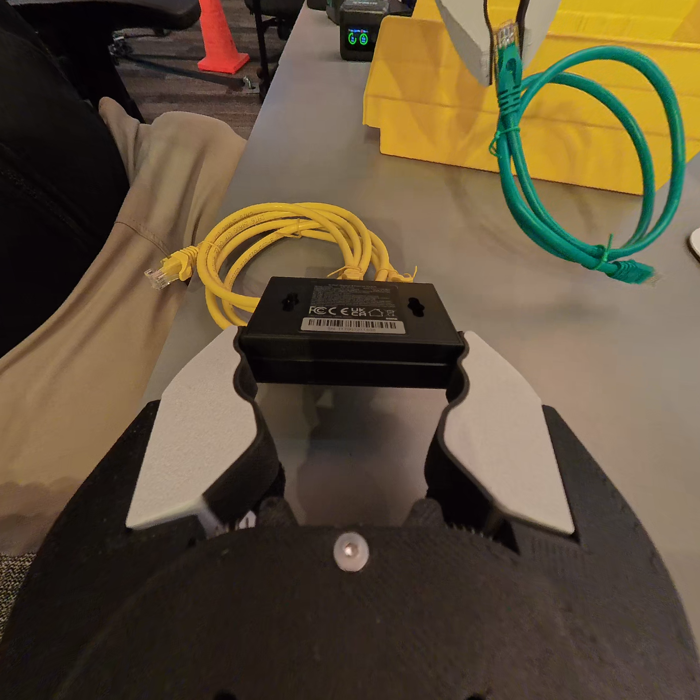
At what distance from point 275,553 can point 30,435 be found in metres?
0.24

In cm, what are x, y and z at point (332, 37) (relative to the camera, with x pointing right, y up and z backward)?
(-3.1, 55.5, -52.2)

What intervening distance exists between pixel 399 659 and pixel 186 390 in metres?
0.08

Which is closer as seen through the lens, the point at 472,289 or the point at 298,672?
the point at 298,672

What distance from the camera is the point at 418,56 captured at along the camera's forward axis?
233mm

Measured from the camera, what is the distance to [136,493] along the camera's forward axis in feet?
0.20

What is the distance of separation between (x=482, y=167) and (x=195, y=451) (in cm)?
35.4

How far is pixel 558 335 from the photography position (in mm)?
203

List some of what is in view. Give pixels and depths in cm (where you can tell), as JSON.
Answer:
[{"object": "grey table", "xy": [416, 227], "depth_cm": 26.0}, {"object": "black switch", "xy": [350, 322], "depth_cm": 11.8}, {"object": "yellow plastic bin", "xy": [454, 113], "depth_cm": 26.2}, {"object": "orange cone", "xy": [220, 38], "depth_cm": 188.1}, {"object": "green cord", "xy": [591, 159]}]

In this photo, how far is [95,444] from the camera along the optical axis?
19.9 centimetres

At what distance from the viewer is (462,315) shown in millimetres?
211

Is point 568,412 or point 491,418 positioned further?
point 568,412

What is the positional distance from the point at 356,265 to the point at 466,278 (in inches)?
3.76

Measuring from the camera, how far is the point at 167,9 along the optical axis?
31.5cm

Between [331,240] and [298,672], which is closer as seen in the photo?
[298,672]

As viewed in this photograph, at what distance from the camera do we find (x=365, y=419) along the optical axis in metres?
0.17

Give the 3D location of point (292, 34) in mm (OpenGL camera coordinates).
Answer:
(-102, 566, -527)

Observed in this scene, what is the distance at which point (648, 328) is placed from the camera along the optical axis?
20.6cm
